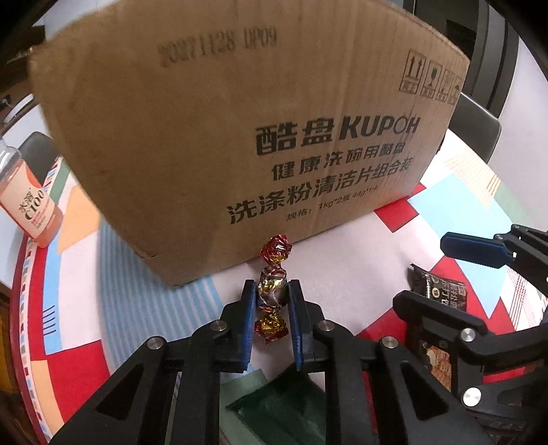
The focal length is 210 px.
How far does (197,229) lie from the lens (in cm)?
9.3

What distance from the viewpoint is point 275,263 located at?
0.127 meters

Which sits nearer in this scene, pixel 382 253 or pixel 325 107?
pixel 325 107

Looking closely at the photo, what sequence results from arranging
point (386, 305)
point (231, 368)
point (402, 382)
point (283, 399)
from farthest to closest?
point (386, 305) → point (283, 399) → point (231, 368) → point (402, 382)

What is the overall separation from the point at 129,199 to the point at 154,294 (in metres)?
0.093

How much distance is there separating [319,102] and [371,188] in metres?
0.085

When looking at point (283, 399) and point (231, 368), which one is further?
point (283, 399)

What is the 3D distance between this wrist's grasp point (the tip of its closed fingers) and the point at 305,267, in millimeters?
29

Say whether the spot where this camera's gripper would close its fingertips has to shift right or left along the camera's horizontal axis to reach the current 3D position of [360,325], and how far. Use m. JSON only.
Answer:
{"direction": "right", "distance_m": 0.058}

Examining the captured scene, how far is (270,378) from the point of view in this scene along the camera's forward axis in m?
0.104

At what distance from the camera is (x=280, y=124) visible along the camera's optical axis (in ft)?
0.220

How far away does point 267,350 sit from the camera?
11.3 centimetres

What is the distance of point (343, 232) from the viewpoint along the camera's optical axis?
0.523 feet

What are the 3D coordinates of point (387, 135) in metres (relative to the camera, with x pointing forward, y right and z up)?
(0.092, 0.062, 0.052)

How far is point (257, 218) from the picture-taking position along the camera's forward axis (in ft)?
0.346

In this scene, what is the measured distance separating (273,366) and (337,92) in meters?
0.141

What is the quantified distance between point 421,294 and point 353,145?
0.111 meters

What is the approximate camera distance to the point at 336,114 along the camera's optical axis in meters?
0.072

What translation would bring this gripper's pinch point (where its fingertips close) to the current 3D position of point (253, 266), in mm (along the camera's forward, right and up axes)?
(13, -12, 12)

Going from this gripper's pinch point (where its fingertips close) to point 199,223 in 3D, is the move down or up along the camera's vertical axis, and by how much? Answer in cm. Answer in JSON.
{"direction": "up", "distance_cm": 3.9}

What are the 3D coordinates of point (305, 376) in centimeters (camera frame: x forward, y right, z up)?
(9.5, 1.8, -7.8)

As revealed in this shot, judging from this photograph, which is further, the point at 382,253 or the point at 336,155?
the point at 382,253

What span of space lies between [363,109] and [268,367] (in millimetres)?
144

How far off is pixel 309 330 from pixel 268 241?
0.064 metres

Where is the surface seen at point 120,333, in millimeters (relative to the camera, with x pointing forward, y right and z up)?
(111, -111, -74)

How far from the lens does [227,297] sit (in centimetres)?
13.2

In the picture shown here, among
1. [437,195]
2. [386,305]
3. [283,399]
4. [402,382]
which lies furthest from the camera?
[437,195]
